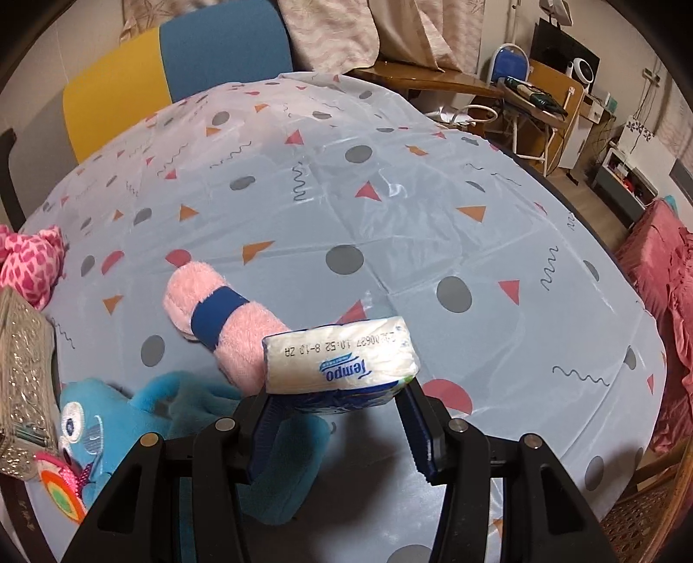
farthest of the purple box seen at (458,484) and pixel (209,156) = purple box not found
